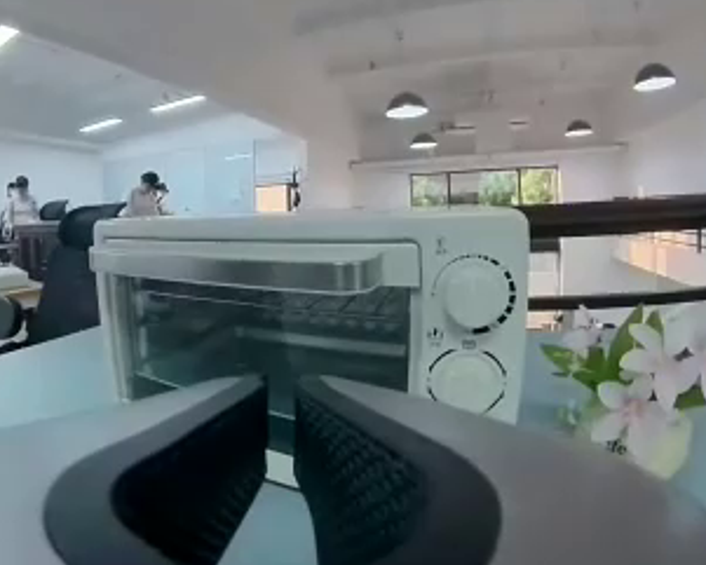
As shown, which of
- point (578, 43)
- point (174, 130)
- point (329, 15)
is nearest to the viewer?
point (329, 15)

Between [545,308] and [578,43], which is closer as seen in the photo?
[545,308]

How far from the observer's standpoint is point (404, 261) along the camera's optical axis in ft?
0.81

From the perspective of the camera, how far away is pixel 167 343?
39.1cm

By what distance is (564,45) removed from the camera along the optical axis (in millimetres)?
4029

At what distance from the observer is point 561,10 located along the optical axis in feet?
11.34

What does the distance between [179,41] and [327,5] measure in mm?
1987

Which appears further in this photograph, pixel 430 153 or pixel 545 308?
pixel 430 153

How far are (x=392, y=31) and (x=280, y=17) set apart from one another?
1480 millimetres

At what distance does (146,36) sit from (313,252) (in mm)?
2912

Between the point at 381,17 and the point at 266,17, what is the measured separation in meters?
1.42

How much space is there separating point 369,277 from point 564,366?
27.0 centimetres

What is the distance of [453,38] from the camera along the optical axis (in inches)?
160.65

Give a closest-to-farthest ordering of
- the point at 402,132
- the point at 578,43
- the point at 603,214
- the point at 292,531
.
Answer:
1. the point at 292,531
2. the point at 603,214
3. the point at 578,43
4. the point at 402,132

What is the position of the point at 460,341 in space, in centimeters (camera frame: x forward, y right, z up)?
(24.7, 7.4, -4.1)

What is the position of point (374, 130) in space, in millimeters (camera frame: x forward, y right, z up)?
(5879, 433, 2657)

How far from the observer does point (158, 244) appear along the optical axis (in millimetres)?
309

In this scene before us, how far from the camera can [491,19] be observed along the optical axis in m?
3.69

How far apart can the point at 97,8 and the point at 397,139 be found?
5.16m

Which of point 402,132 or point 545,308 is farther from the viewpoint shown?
point 402,132

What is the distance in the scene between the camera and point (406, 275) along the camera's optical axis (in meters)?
0.25

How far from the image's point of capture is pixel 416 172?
19.630 ft

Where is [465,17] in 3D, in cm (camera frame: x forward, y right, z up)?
(364.0, 155.8, 320.9)
